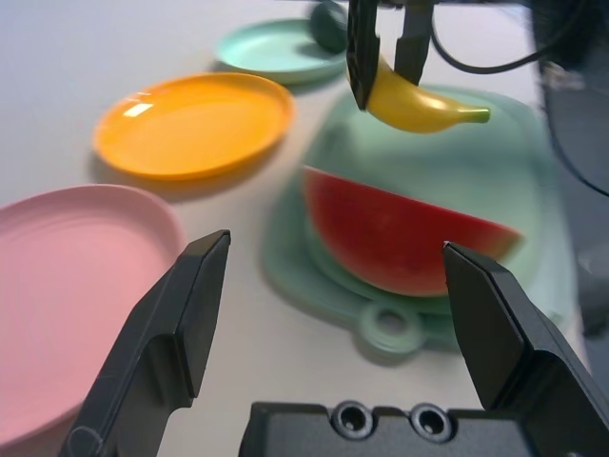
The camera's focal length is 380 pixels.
How far back from the lens is the mint green plate near (x=276, y=49), in mm? Roughly is fine. Just the number.
Answer: 540
Give me the depth of the avocado near (x=328, y=25). Give it in mm. Roughly is fine. Just the number.
Answer: 513
How far would I have to move to get from the mint green plate near (x=276, y=49) to the avocado near (x=328, y=25) in a straight line, in mm? Roughly is fine. Just the number.
Answer: 81
what is distance of pixel (x=211, y=425) to the camera
Give it in mm. Roughly is fine. Just the number.
Answer: 198
Looking at this photo, what's the depth of pixel (x=514, y=126), in mm? Roughly is fine. Just the number.
Answer: 373
What is the distance between the camera and pixel (x=20, y=307), in mm? Roughly is fine. Just the number.
Answer: 257
Which is closest to the camera between pixel (x=363, y=429) and pixel (x=16, y=314)?
Answer: pixel (x=363, y=429)
